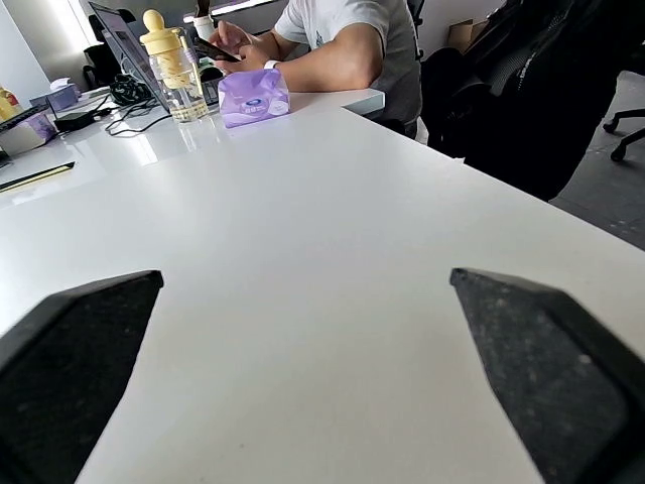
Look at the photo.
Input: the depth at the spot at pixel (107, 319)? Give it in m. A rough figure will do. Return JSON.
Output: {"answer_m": 0.07}
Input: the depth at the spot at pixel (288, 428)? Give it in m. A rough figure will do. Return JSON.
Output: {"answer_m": 0.14}
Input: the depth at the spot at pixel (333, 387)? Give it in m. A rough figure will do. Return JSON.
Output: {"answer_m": 0.15}
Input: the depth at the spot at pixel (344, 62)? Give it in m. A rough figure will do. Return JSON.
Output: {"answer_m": 0.55}
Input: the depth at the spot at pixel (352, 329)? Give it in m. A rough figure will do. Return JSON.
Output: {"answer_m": 0.17}
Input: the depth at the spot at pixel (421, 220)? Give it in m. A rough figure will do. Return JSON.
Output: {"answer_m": 0.24}
